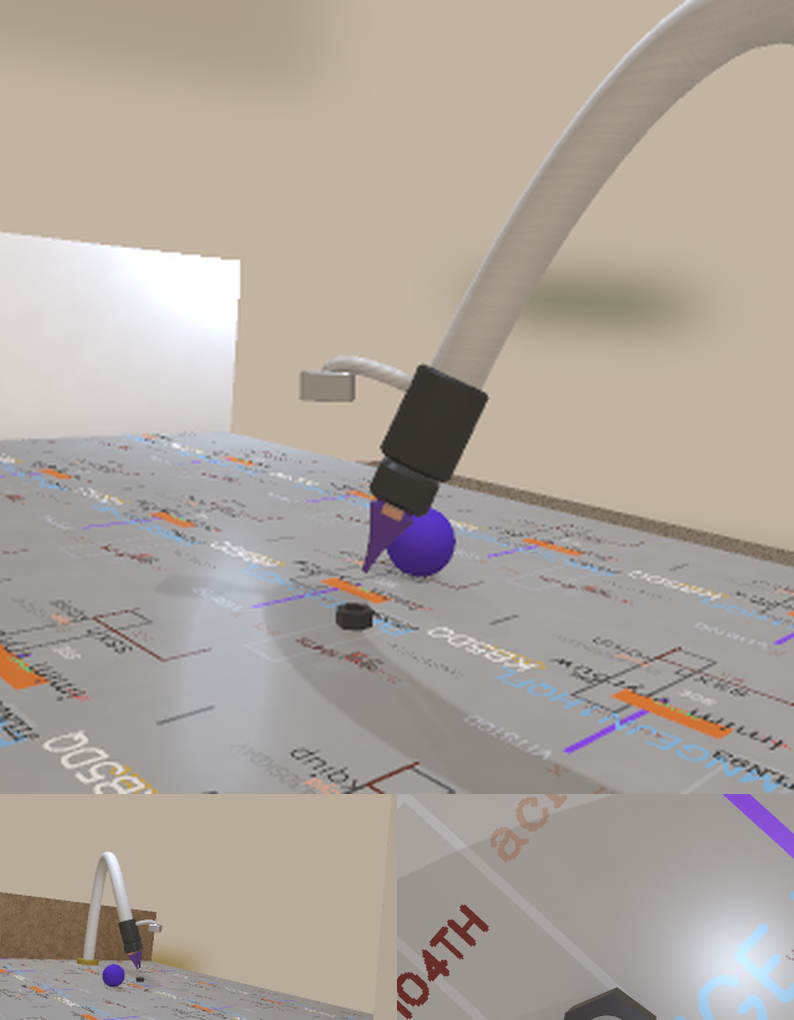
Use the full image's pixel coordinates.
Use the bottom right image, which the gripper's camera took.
The actual distance between the spot at x=644, y=943 and the spot at x=502, y=832 is close to 2 inches.
From where the picture was taken, the spot at x=589, y=796 is about 7 inches away.
The estimated depth of the spot at x=658, y=886 from the camera is 7 inches.
Straight-line distance, the spot at x=589, y=796 to the spot at x=524, y=955: 2 inches.
From the viewpoint of this photo, the spot at x=524, y=955 is 7 inches away.
Along the camera's viewing axis, the spot at x=502, y=832 is 7 inches out.
The spot at x=574, y=945 lies at roughly 7 inches from the camera.
